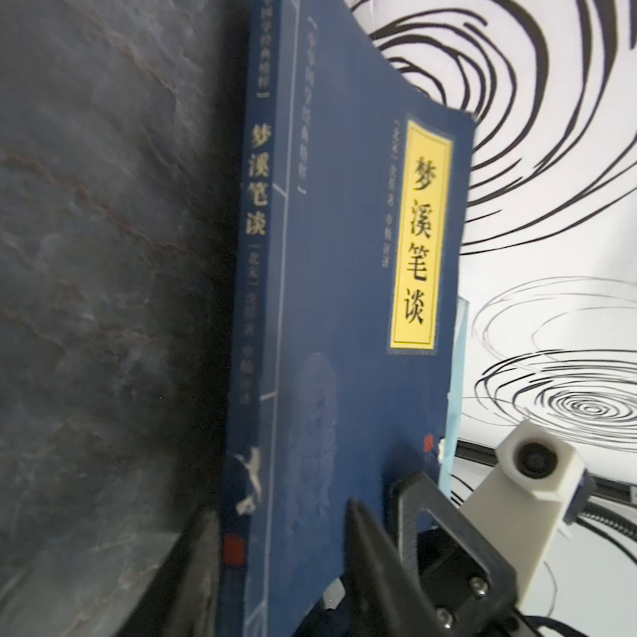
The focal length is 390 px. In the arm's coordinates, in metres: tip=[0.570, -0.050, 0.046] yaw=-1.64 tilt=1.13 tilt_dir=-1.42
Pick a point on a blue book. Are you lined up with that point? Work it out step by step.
Blue book: pixel (358, 155)
Where the gripper would land, going straight down: (262, 513)
Error right in the picture ≈ 0.068 m
Error up in the picture ≈ 0.082 m
Picture right, in the arm's axes = (cos(yaw), sin(yaw)) = (cos(-1.64), sin(-1.64)) = (-0.069, -0.998)
Picture up, in the arm's axes = (-sin(yaw), cos(yaw)) = (0.998, -0.069)
Move = error right × picture right + error up × picture up = 0.068 × (-0.069, -0.998) + 0.082 × (0.998, -0.069) = (0.077, -0.074) m
Goal = tip + move = (0.570, -0.050) + (0.077, -0.074) = (0.647, -0.124) m
Distance to move = √(0.077² + (-0.074)²) = 0.107 m
Lined up (within 0.02 m)? 0.107 ≥ 0.02, so no
